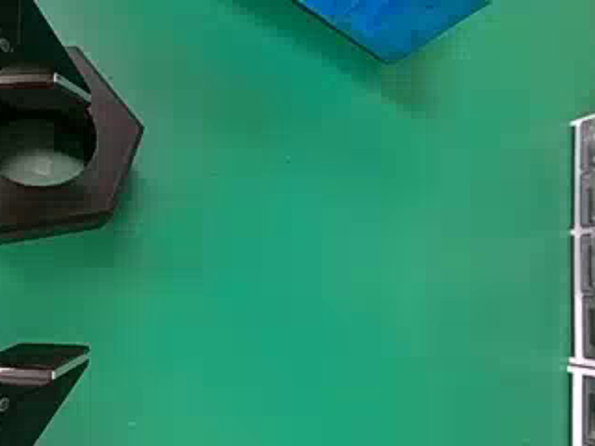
Question: Estimate, in the real 3D scene, the distance from the spot at pixel (x=326, y=233) to the spot at pixel (x=158, y=62). [cm]
Answer: Approximately 17.2 centimetres.

Question: Looking at this photo, what's the depth of the spot at pixel (x=400, y=166)? [cm]
Answer: Approximately 37.7 centimetres.

Question: Is the gap between the camera and the spot at pixel (x=411, y=413) smaller than 80 centimetres? Return a boolean.
Answer: True

Question: depth of the spot at pixel (x=240, y=181)
[cm]
Answer: Approximately 28.4 centimetres.

Question: Measure the straight-line distance from the spot at pixel (x=400, y=166) to the spot at pixel (x=411, y=413). [cm]
Answer: Approximately 21.6 centimetres.

Question: Judging from the image, how far is the spot at pixel (x=240, y=181) from the spot at pixel (x=220, y=125)? [cm]
Answer: Approximately 4.2 centimetres.

Question: What distance is the spot at pixel (x=220, y=125) from the camera at? [cm]
Answer: Approximately 28.2 centimetres.

